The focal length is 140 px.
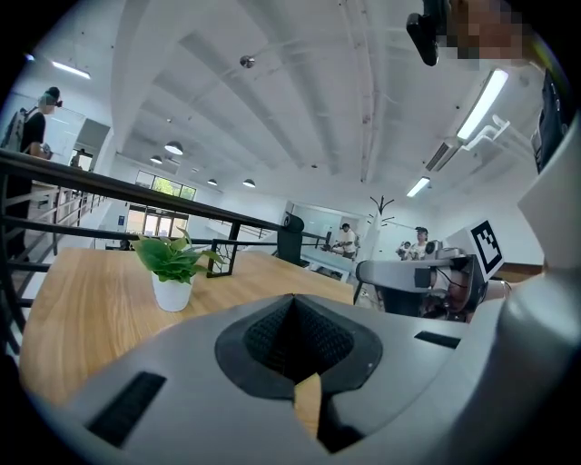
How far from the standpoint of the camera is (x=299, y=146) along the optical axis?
4.16m

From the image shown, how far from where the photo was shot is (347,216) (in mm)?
4989

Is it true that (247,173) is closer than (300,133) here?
No

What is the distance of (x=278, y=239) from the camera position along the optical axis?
111.4cm

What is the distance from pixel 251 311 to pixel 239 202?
21.856 feet

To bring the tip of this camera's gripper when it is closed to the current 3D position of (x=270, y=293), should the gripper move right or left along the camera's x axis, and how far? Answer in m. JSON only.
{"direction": "left", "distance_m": 0.086}

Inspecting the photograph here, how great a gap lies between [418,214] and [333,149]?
3719mm

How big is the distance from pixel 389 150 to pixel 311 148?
7.705 ft

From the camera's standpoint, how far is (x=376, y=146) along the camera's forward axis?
104.09 inches

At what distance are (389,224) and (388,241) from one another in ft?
1.88

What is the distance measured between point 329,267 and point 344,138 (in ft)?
11.09

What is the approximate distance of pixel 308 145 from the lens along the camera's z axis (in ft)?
13.03

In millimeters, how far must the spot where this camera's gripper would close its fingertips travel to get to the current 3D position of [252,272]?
593

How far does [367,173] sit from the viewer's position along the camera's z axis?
12.982 ft

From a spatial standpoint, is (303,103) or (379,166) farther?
(379,166)

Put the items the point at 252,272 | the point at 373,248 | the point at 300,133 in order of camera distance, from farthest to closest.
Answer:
the point at 300,133 > the point at 373,248 > the point at 252,272

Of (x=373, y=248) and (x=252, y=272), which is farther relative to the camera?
(x=373, y=248)

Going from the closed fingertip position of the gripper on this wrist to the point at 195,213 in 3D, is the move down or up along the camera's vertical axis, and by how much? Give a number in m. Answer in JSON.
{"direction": "up", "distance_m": 0.144}

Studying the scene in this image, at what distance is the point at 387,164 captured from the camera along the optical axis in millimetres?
3306

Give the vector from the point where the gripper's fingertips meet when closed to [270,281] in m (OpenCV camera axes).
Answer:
(-0.098, 0.189, 0.492)

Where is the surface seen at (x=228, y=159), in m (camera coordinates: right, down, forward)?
(-2.637, -2.964, 5.145)

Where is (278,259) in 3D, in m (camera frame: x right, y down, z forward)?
(-0.097, 0.236, 1.056)

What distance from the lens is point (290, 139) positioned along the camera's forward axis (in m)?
3.88

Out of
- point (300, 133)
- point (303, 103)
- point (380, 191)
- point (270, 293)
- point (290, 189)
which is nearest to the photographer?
point (270, 293)

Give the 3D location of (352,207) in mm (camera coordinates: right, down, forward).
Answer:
(2296, -806, 4783)

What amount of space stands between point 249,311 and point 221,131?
519.0 cm

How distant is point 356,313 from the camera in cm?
7.0
